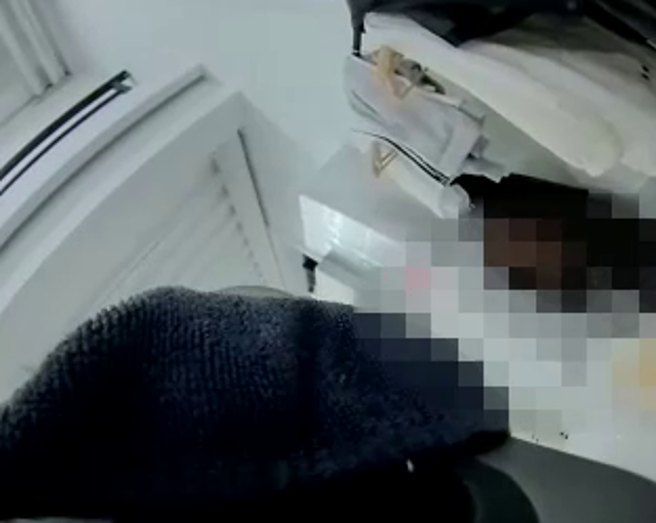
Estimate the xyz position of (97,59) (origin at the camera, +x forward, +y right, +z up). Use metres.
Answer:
(2.197, -2.093, 1.802)

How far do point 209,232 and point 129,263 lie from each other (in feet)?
2.367

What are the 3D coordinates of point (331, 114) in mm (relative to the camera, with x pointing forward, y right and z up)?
(1332, 13, 657)

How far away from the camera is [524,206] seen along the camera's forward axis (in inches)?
33.44

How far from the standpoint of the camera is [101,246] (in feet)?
4.460

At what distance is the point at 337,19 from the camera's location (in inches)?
36.99

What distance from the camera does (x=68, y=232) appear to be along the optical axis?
1163 millimetres

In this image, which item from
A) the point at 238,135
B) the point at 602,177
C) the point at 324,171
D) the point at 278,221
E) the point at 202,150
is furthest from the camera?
the point at 278,221

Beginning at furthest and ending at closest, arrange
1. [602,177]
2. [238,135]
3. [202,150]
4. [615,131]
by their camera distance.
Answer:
[238,135] > [202,150] > [602,177] > [615,131]

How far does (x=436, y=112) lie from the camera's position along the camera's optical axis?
70.9cm

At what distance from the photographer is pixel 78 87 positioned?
236.0 centimetres

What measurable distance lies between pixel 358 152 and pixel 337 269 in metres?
0.583

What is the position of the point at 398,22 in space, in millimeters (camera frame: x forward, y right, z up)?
(561, 147, 506)

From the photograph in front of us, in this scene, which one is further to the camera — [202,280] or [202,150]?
[202,280]

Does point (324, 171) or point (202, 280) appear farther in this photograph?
point (202, 280)

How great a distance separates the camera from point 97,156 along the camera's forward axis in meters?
1.362

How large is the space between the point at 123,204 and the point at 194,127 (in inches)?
20.64

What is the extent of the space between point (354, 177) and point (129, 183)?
1.043 m

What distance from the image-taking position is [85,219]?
3.944 ft

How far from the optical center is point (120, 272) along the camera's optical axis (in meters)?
1.885

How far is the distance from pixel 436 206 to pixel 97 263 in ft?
5.145

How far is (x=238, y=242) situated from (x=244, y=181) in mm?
877

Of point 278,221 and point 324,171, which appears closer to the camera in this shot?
point 324,171
